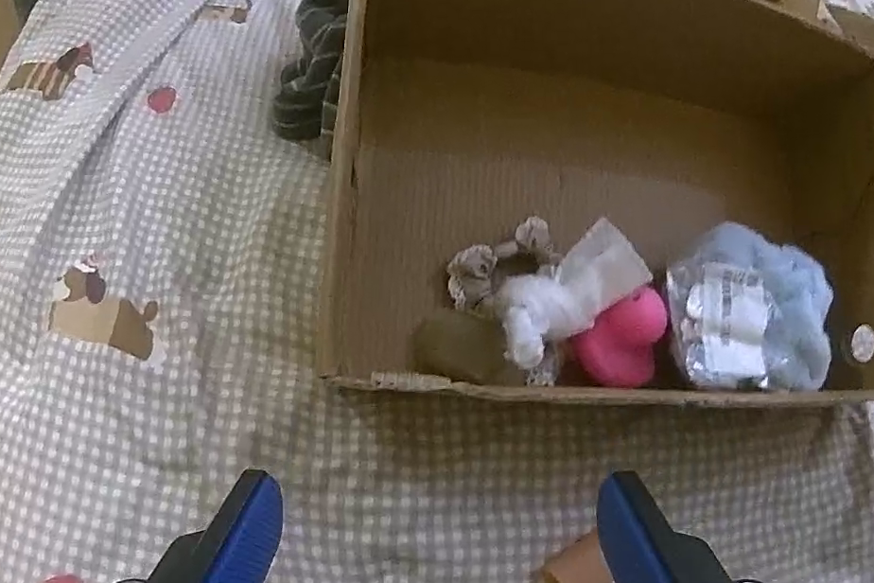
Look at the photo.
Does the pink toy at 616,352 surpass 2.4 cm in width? Yes
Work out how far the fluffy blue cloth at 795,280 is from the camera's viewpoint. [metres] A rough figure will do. Roughly 0.25 m
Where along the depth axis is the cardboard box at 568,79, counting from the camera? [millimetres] Roughly 305 mm
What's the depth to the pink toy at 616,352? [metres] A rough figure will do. Roughly 0.25 m
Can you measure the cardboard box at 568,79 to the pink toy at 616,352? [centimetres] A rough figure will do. Roughly 16 cm
